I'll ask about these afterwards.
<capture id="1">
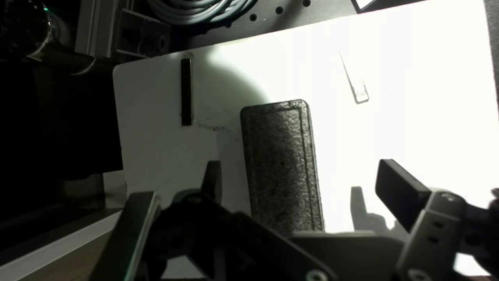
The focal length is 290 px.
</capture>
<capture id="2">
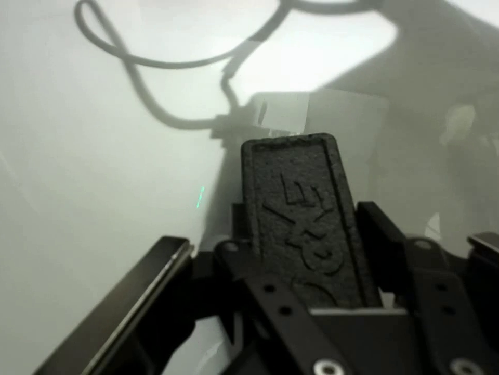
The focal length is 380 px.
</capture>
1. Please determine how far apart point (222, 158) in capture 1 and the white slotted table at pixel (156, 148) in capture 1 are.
It's about 0.064 metres.
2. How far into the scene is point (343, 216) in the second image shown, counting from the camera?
Approximately 0.159 metres.
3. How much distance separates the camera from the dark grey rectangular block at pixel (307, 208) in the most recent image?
That's 0.163 metres.
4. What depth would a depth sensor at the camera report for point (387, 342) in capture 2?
Point (387, 342) in capture 2 sits about 0.086 metres away.
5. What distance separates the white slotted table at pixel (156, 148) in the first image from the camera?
Close to 0.257 metres.
